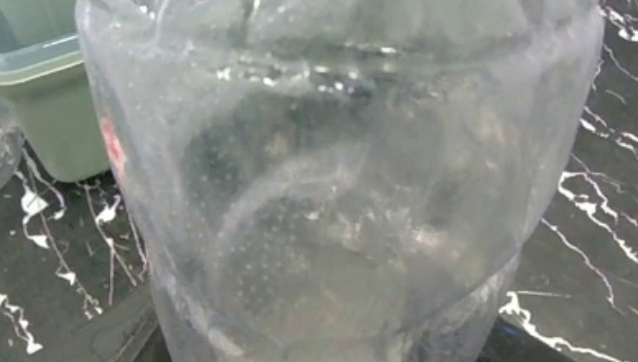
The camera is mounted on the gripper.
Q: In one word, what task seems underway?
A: Handling
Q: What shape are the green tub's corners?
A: The green tub's corners are rounded.
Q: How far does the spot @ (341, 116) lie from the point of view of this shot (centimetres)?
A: Its depth is about 6.9 centimetres.
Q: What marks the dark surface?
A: The dark surface has irregular white, marble-like veins.
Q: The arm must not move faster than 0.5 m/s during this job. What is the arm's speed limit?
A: 0.5 m/s
